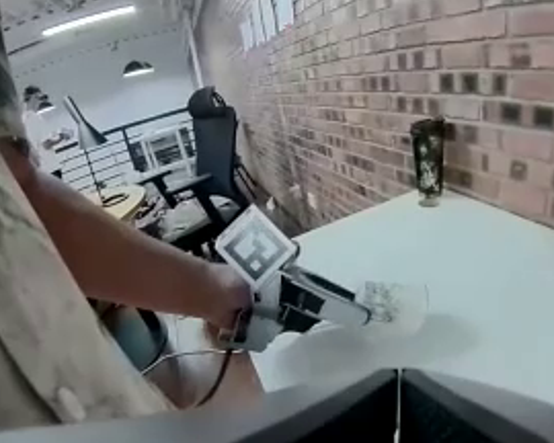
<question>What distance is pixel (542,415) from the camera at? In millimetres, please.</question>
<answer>About 52 millimetres</answer>
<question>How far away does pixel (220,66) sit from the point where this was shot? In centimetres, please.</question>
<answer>About 380.0 centimetres</answer>
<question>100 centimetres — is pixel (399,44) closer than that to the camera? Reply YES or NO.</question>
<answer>YES</answer>
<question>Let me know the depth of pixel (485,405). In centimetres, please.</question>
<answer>About 6.5 centimetres</answer>
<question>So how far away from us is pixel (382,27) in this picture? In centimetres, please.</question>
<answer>About 77.9 centimetres</answer>
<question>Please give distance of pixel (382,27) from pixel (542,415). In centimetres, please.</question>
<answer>About 97.8 centimetres</answer>
